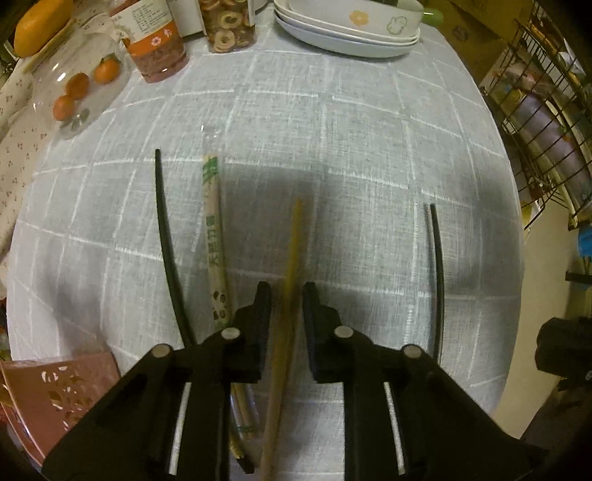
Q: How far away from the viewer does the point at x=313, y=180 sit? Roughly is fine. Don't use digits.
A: fourteen centimetres
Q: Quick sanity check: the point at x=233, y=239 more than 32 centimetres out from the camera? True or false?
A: false
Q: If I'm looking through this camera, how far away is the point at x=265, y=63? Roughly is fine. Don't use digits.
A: seventeen centimetres
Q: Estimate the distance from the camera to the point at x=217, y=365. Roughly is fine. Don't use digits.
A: six centimetres
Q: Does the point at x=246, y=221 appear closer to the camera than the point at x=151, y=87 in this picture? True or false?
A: true
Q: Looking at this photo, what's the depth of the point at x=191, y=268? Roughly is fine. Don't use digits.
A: thirteen centimetres
